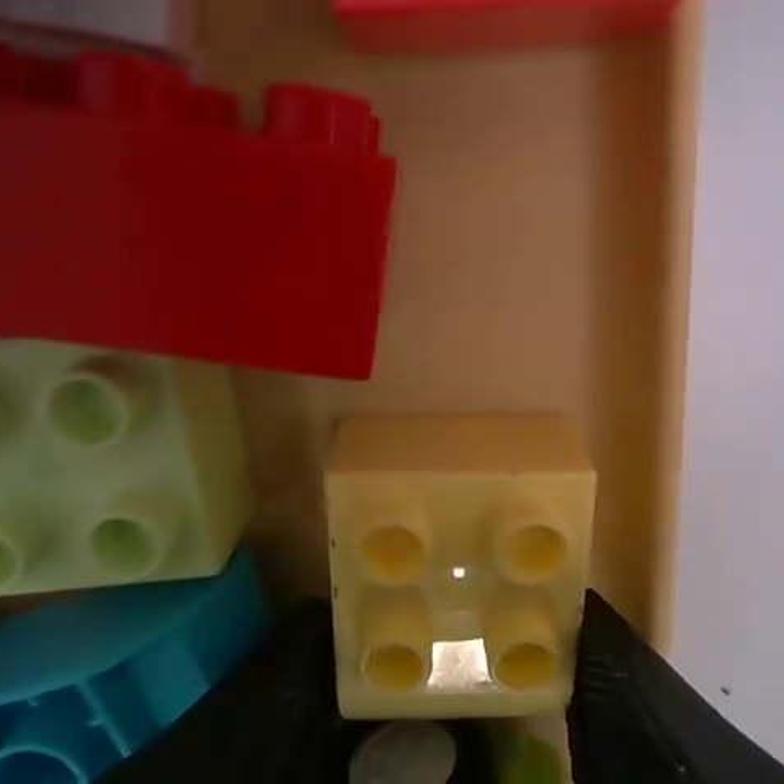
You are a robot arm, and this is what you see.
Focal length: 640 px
To be at the four-studded block at <463, 595>, must the long red block at <157, 237> go farther from the camera or closer to it?

farther

As seen in the picture, which way should the gripper move horizontally to make room between itself and the long red block at <157, 237>?

right

Looking through the camera, how would the pale green block at <74, 461> have to move, left/right, up/down and forward/back, to end up at the four-studded block at <463, 595>? A rough figure will do.

4 cm right, then 2 cm down, then 1 cm forward

Is the pale green block at <74, 461> located up or down from the long red block at <157, 237>, as seen in the picture?

down

